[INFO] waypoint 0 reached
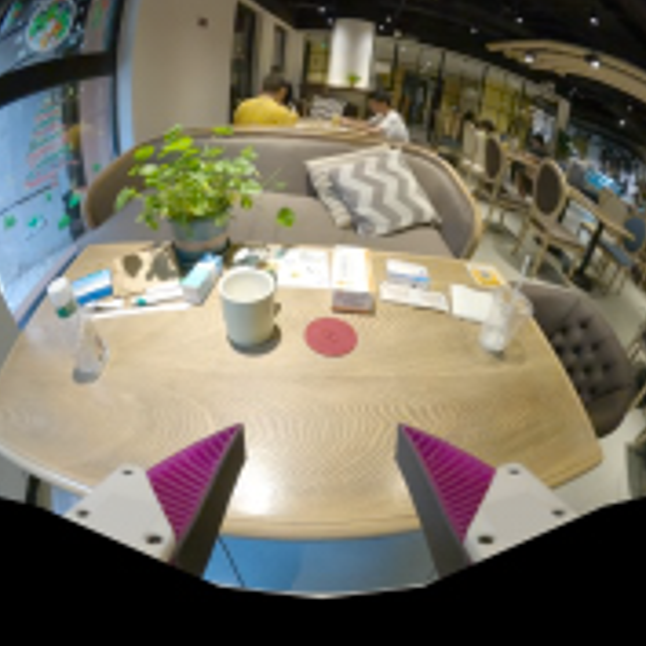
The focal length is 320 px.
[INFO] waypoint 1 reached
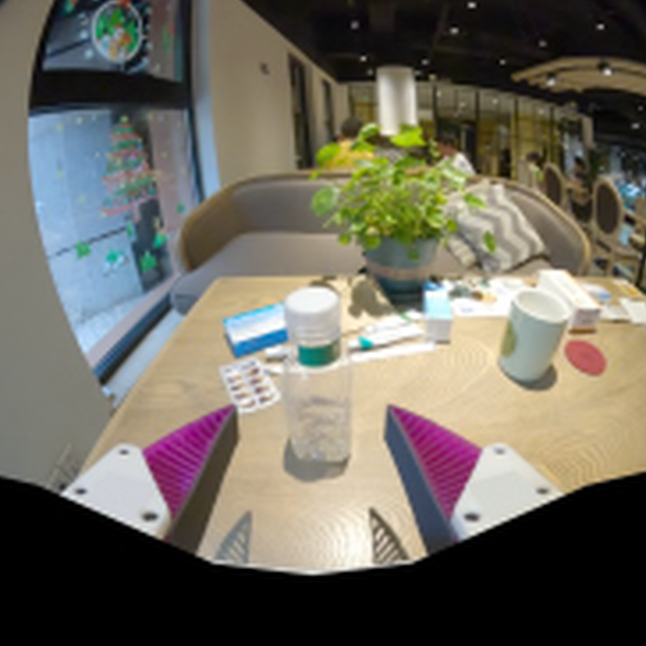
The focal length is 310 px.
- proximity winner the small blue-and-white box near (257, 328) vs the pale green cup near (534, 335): The pale green cup
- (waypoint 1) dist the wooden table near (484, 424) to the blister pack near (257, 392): 26.6 centimeters
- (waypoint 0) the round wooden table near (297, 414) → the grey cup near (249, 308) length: 16.2 centimeters
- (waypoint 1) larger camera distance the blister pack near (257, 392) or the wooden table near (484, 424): The blister pack
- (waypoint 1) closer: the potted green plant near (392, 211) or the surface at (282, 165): The potted green plant near (392, 211)
